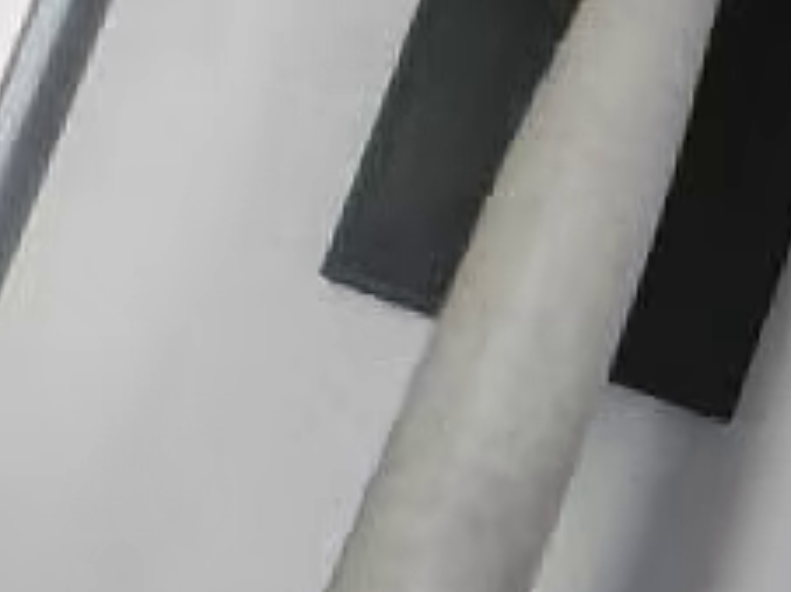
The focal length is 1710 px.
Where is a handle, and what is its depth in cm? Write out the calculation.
Position in the image: (428, 590)
Endpoints: (422, 367), (582, 431)
Span in pixels = √((582 − 422)² + (431 − 367)²) = 172 px
Actual span ≈ 1.7 cm
Distance = focal length × actual span ÷ span in pixels = 1710 × 1.7 ÷ 172 = 16.9 cm
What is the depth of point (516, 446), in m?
0.166
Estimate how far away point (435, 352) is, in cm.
17.1
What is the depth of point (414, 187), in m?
0.309
